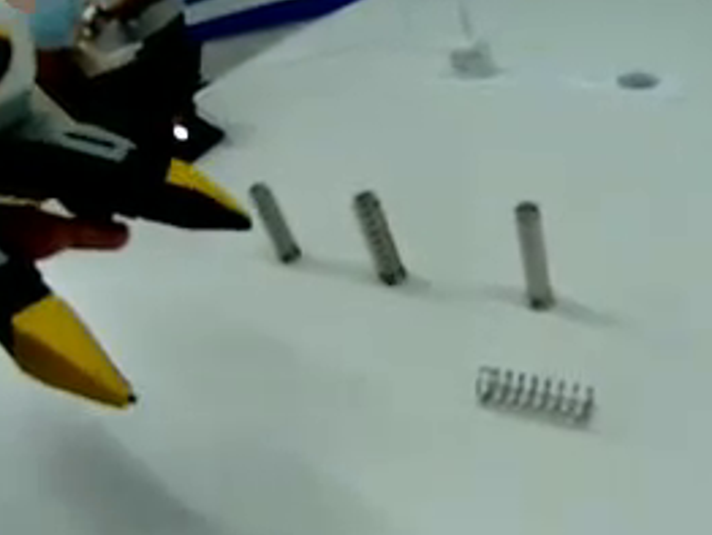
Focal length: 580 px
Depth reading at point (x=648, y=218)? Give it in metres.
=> 0.306
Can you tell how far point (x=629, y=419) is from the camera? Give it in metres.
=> 0.212
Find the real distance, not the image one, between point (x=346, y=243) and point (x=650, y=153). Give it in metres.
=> 0.223
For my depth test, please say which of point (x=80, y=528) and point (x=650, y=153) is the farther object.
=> point (x=650, y=153)
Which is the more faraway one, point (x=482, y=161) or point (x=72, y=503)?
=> point (x=482, y=161)
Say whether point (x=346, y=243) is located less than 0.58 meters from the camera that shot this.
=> Yes
